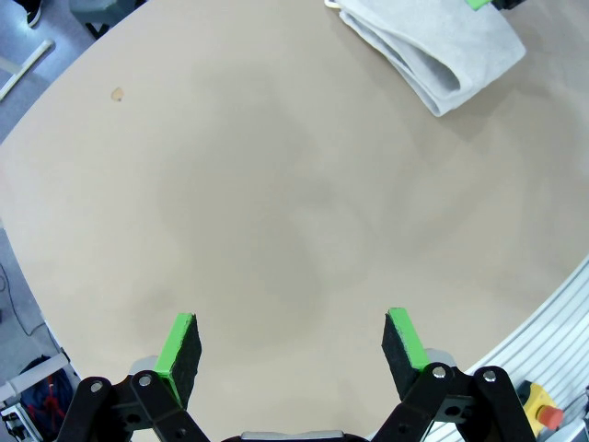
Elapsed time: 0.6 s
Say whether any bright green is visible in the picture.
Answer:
Yes, there is bright green in the picture.
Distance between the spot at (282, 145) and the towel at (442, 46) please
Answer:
approximately 220 mm
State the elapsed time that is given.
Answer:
0.6 s
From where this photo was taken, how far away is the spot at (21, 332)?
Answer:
approximately 1238 mm
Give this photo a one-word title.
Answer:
Workspace
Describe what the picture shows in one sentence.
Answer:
A gripper with black and green fingers is held over a beige tabletop with a folded pale cloth near the top edge, and the floor and a ridged metal surface are visible around it.
